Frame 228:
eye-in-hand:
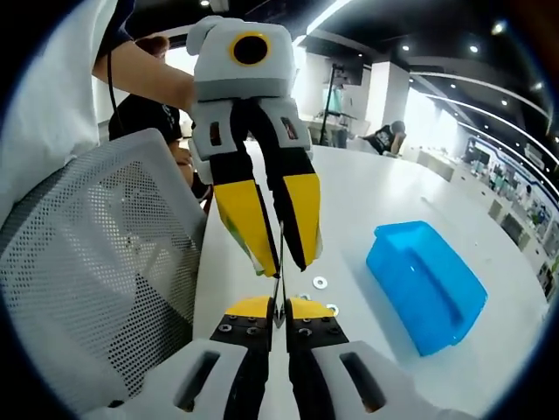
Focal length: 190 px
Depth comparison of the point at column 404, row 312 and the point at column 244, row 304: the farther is the point at column 404, row 312.
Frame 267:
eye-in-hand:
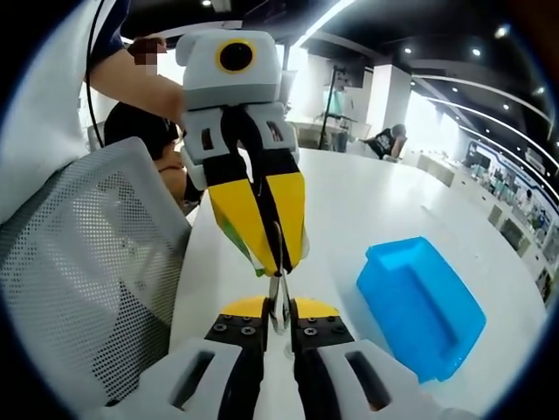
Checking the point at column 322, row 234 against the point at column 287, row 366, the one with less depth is the point at column 287, row 366.
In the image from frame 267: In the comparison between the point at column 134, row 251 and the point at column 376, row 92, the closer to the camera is the point at column 134, row 251.
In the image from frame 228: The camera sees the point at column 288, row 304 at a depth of 0.100 m.
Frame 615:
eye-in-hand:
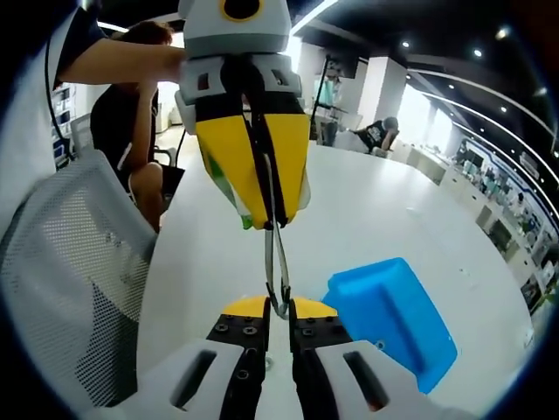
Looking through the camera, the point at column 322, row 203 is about 0.371 m away.
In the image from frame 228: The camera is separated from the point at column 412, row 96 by 2.913 m.
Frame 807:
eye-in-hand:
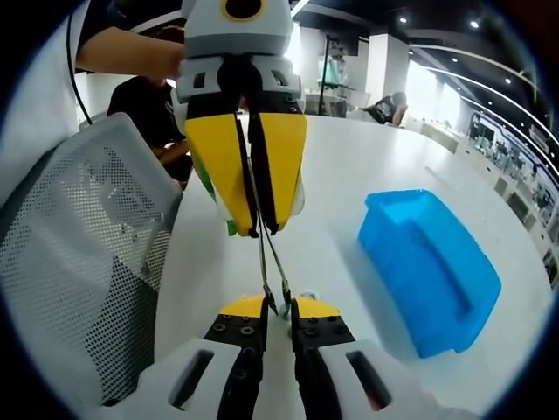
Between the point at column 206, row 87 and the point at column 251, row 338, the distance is 0.125 m.
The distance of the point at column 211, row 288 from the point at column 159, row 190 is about 0.158 m.
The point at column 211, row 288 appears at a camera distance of 0.141 m.
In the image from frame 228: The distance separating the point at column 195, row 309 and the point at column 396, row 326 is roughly 0.205 m.
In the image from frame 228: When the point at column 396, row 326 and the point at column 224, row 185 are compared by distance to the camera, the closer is the point at column 224, row 185.
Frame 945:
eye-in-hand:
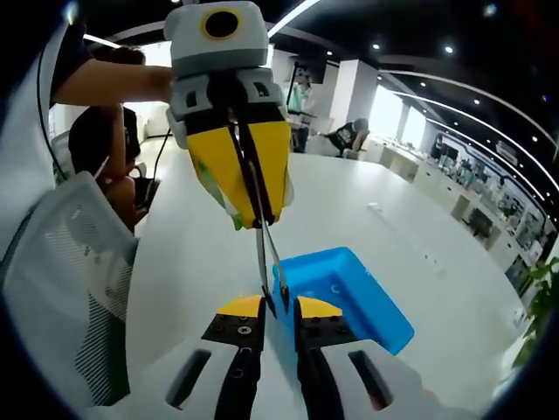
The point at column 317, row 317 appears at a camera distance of 0.082 m.
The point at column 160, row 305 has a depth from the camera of 0.176 m.
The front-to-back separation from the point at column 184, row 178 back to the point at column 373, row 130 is 3.389 m.
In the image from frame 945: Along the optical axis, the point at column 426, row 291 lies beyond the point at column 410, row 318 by 0.048 m.
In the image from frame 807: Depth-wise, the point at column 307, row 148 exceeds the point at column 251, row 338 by 0.314 m.
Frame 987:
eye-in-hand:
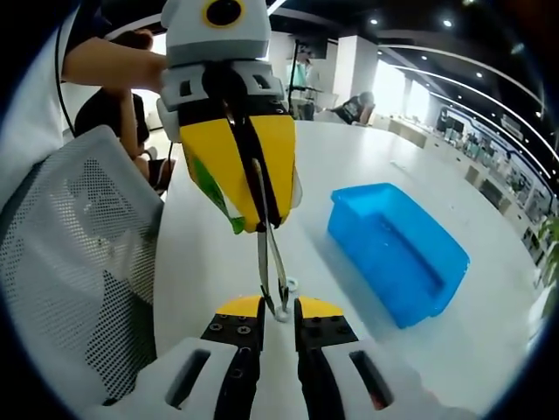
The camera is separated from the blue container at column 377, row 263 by 0.152 m.
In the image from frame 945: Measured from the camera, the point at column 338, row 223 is 0.403 m away.
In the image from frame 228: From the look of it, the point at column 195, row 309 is 0.145 m from the camera.
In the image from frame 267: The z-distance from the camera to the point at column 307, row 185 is 0.426 m.
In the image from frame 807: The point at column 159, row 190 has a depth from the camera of 0.210 m.
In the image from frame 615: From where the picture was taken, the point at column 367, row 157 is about 0.785 m away.
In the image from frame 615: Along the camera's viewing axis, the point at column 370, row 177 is 0.560 m out.
